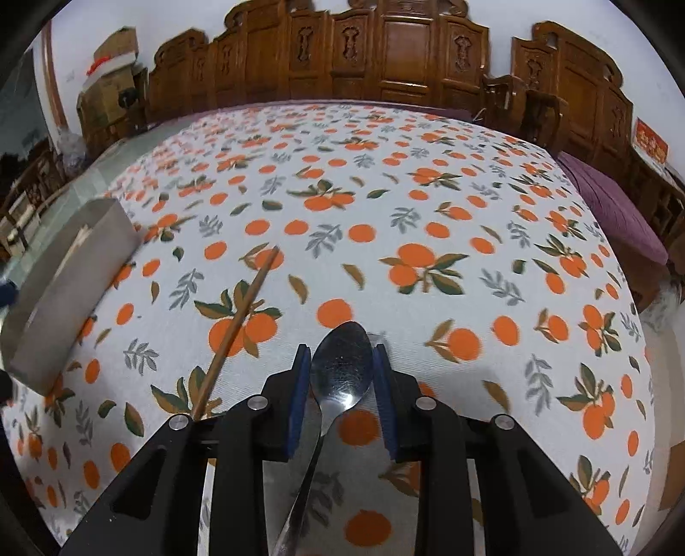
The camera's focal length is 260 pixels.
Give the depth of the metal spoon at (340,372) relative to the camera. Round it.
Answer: About 5 in.
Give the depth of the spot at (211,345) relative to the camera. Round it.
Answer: About 6 in.
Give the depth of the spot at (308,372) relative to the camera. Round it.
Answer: About 4 in.
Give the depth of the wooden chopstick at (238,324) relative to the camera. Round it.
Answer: About 6 in.
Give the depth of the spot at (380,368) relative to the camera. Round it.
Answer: About 4 in.
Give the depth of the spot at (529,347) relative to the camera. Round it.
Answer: About 5 in.
